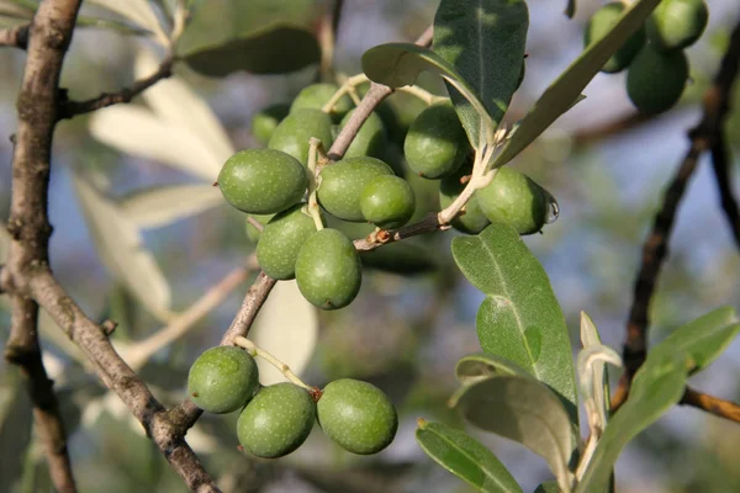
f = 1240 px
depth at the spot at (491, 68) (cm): 28
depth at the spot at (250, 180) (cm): 27
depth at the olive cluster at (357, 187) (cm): 27
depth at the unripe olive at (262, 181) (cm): 27
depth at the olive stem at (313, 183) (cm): 29
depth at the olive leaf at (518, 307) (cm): 28
